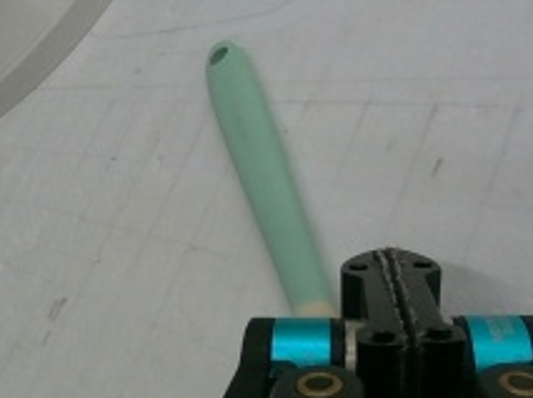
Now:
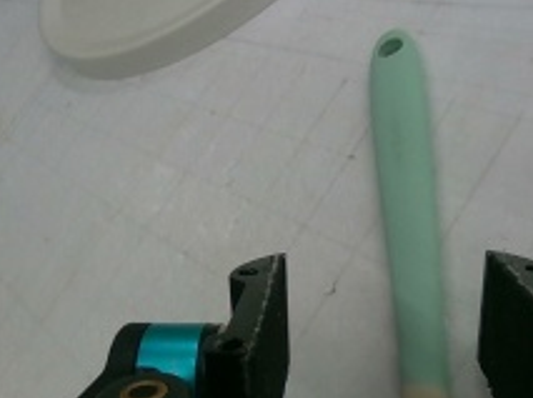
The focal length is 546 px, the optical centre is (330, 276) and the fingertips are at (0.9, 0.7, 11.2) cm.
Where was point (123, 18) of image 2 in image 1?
out of view
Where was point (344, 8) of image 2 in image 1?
[115, 48]
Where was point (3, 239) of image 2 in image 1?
out of view
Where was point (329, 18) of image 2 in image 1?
[105, 58]
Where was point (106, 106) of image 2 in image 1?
out of view
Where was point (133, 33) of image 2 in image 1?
out of view
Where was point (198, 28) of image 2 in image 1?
[12, 84]
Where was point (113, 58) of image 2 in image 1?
out of view
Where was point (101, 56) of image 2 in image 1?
out of view
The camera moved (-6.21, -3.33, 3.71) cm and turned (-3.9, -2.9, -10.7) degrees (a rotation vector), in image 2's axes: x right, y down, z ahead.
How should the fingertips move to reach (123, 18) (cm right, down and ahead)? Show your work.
Same point in image 1: out of view, so can't triangulate
Depth ≈ 23.4 cm
Right of the camera ≈ -9.0 cm
Down from the camera ≈ -11.2 cm
Offset = (right, down, depth) − fingertips = (-9.0, -11.2, 23.4) − (0.9, 0.7, 11.2) = (-9.9, -11.9, 12.2) cm
Between the fingers? no
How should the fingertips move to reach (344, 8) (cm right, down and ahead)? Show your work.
Same point in image 1: (115, 48)
Lens distortion: small
Corrected for the turn = (115, 48) rotated by (3.9, 2.9, 10.7) degrees = (189, -27)
Parallax in x = 189 − 344 = -155 px
Pixels from centre = 189 − 330 = -141 px
Depth = (focal length × move right − pixels from centre × move ahead) ÷ parallax = (546 × (-6.21) − (-141) × 3.71) ÷ (-155) = (-3390.66 − (-523.11)) ÷ (-155) = -2867.55 ÷ (-155) = 18.5 cm
Right of the camera = (x − centre x) × depth ÷ focal length = (344 − 330) × 18.5 ÷ 546 = 0.5 cm
Down from the camera = (y − centre y) × depth ÷ focal length = (8 − 276) × 18.5 ÷ 546 = -9.1 cm
Offset = (right, down, depth) − fingertips = (0.5, -9.1, 18.5) − (0.9, 0.7, 11.2) = (-0.4, -9.8, 7.3) cm
Between the fingers? no
